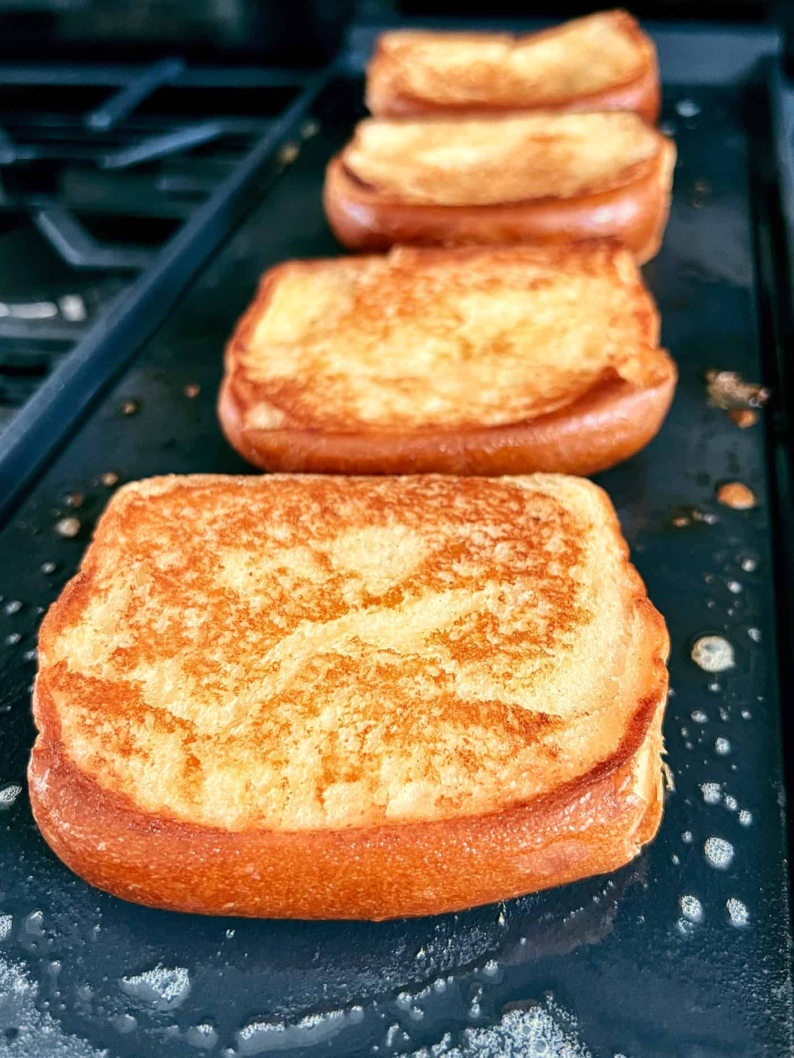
object length the toasted bread slice located at column 347, row 697 (m)	0.120
the toasted bread slice located at column 347, row 697 depth value (m)	0.265
